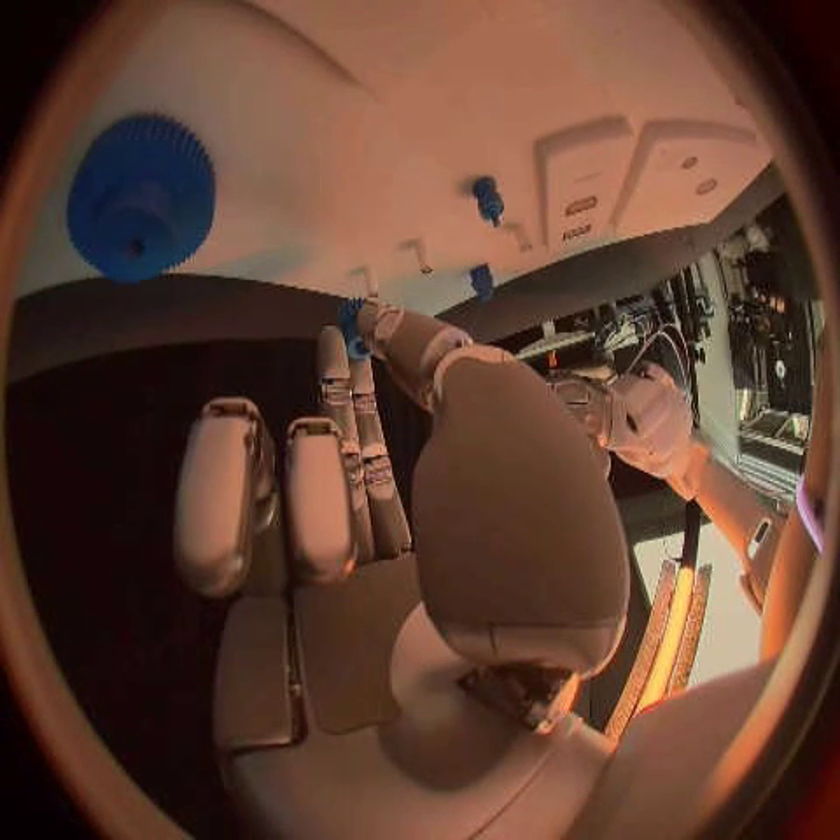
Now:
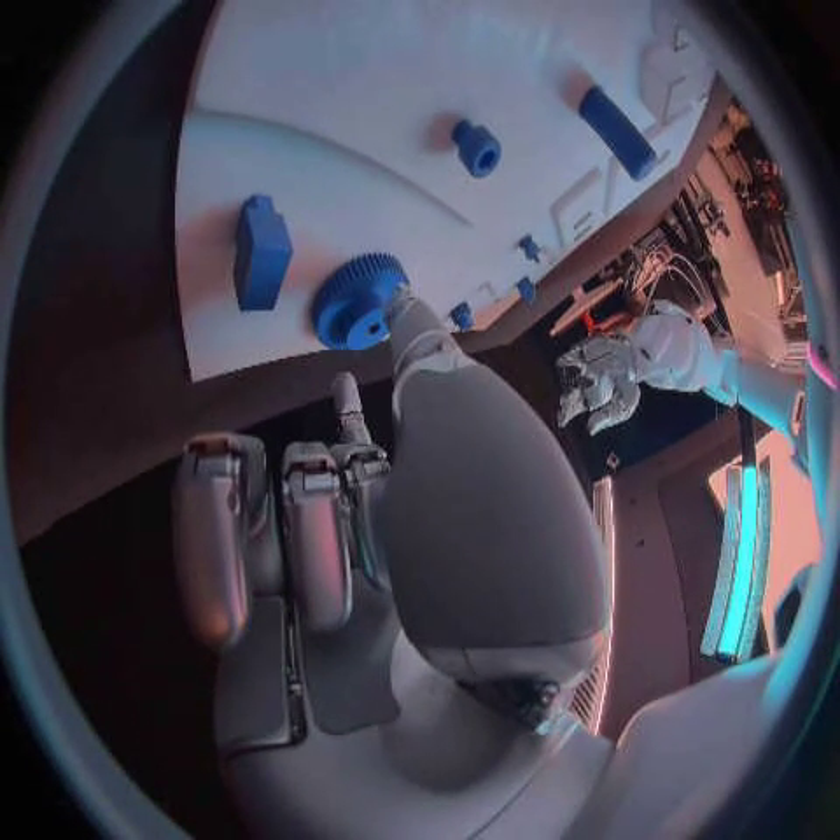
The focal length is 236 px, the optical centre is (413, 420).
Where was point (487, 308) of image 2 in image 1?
[423, 289]
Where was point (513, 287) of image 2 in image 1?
[463, 273]
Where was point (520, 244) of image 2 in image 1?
[474, 188]
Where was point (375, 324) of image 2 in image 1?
[138, 237]
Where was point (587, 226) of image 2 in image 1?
[584, 224]
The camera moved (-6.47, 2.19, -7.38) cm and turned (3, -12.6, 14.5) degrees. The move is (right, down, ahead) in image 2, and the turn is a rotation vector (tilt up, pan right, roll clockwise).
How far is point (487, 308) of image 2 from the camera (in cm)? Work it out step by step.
Match in image 1: (423, 289)
Lens distortion: too large to triangulate
Depth: about 29.1 cm
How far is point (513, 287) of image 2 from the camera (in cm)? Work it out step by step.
Match in image 1: (463, 273)
Lens distortion: too large to triangulate
Depth: about 27.3 cm
